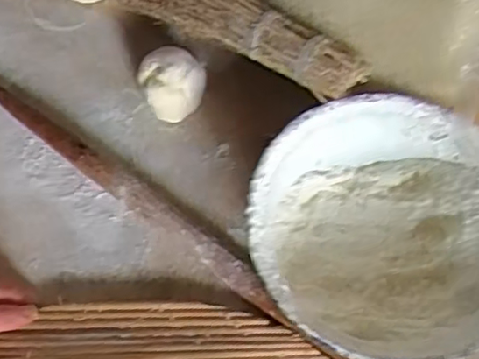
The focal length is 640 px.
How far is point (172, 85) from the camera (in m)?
0.46
